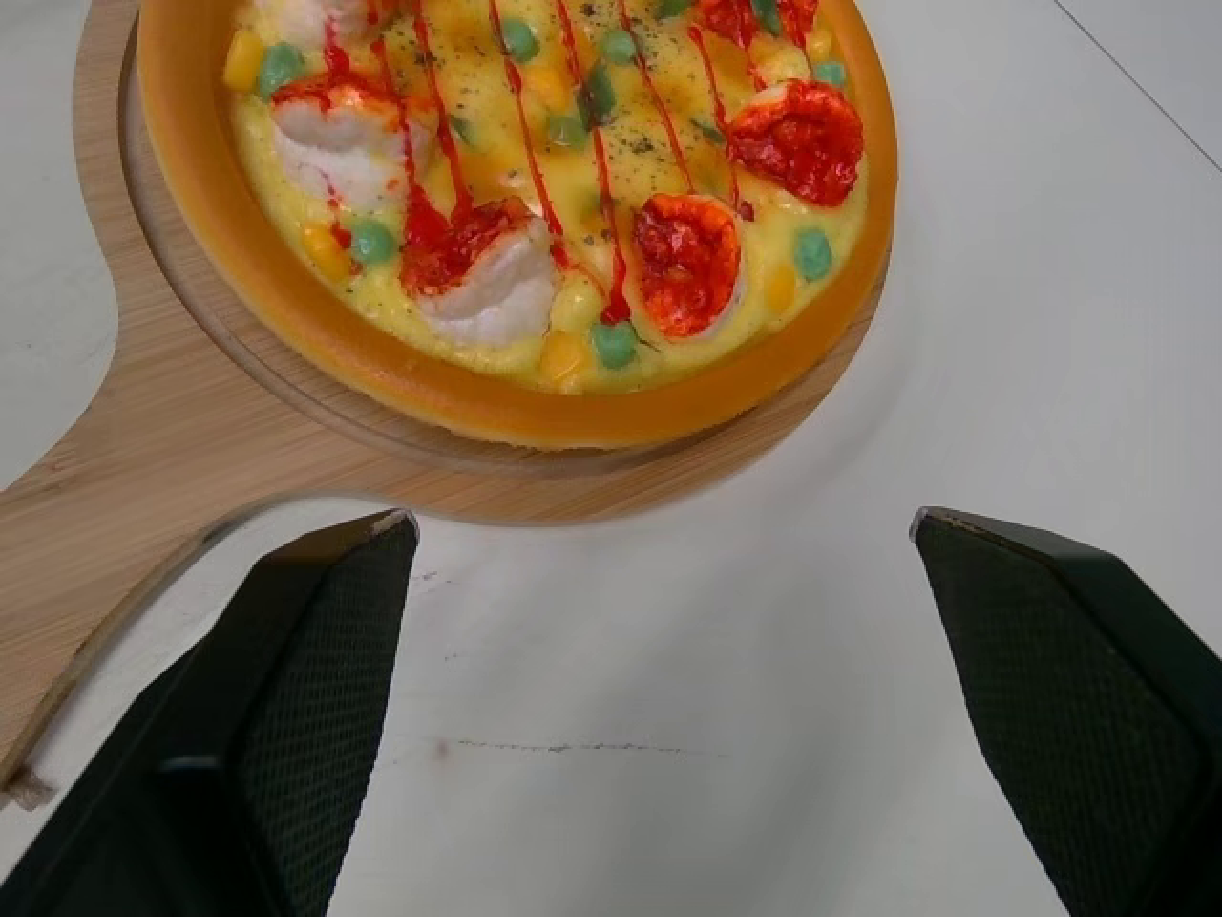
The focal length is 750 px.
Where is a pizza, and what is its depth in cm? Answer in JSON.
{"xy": [554, 190], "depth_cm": 15.1}
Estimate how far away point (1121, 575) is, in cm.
7.2
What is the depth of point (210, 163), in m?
0.132
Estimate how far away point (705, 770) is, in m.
0.171
